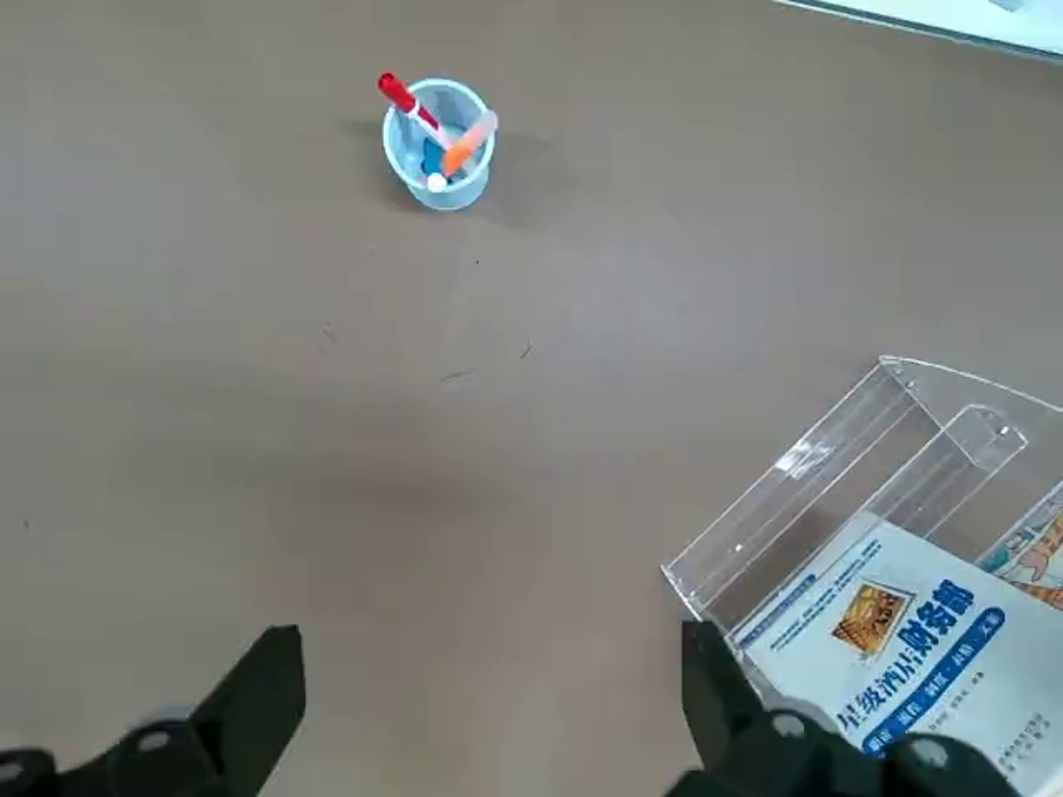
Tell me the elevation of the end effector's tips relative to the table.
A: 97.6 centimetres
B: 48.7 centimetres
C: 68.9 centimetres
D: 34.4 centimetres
B
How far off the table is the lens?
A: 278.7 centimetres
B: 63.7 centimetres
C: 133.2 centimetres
B
